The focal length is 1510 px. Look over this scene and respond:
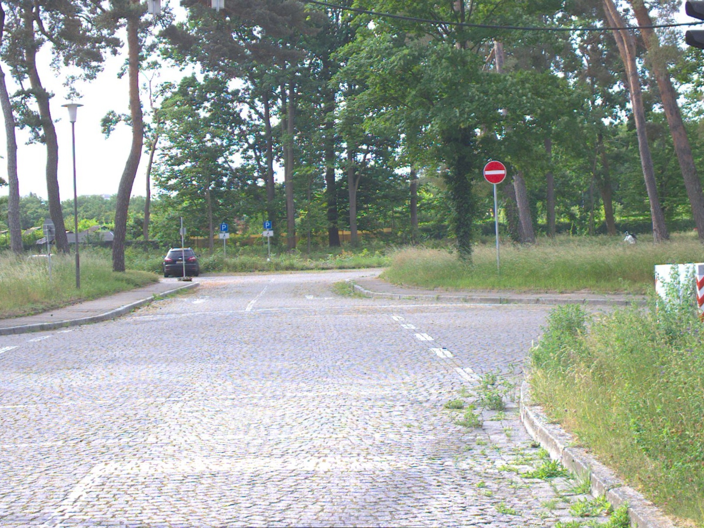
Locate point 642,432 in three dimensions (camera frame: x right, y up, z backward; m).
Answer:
(1.86, -1.07, -9.71)

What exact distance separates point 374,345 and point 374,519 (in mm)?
12435

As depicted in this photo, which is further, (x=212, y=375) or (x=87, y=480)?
(x=212, y=375)

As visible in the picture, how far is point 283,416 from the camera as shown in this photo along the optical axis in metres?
13.0

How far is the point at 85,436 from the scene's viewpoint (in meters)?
11.9

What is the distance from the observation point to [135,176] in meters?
59.9

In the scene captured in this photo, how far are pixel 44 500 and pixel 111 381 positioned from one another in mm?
7732

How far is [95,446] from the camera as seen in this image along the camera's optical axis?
11359 millimetres

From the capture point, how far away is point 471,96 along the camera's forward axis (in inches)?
1630

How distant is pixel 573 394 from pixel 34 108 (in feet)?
134

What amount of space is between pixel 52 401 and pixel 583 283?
2293 centimetres

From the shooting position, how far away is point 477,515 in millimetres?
8415

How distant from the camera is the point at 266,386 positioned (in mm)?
15583

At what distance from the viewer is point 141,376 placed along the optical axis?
56.4 feet

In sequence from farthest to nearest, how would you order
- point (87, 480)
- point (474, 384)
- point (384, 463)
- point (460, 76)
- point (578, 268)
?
point (460, 76) → point (578, 268) → point (474, 384) → point (384, 463) → point (87, 480)

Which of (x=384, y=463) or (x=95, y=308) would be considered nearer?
(x=384, y=463)

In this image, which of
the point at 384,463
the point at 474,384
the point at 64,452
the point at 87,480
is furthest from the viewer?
the point at 474,384

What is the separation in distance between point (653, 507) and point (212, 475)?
10.1 feet

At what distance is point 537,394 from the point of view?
13.4m

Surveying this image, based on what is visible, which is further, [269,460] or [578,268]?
[578,268]

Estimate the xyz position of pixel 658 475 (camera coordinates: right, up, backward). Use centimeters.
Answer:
(172, -118, -851)

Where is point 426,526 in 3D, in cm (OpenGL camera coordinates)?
(40, -140, -813)

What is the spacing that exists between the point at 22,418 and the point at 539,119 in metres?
30.9
